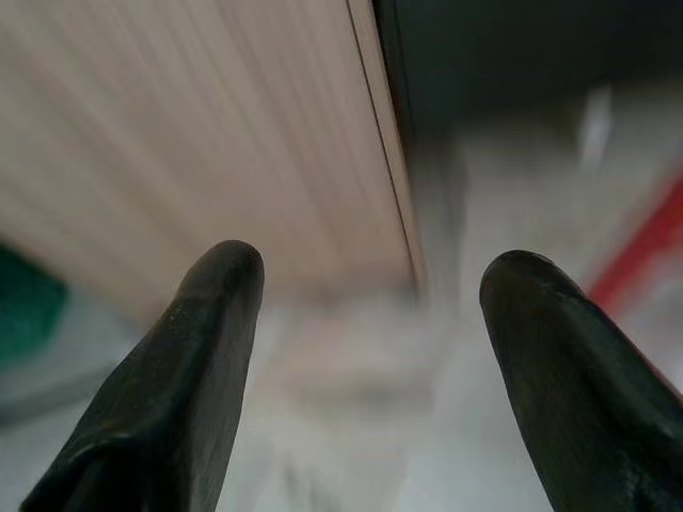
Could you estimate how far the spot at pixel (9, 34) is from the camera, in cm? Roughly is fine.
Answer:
37 centimetres.
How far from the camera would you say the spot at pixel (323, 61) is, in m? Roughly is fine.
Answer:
0.40 metres.
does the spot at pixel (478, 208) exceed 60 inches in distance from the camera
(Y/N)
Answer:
N.
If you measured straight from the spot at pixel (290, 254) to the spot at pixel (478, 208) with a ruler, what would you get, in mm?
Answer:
482 millimetres.
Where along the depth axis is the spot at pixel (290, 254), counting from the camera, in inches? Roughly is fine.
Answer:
26 inches.
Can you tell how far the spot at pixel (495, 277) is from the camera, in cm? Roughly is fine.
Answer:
10 centimetres.
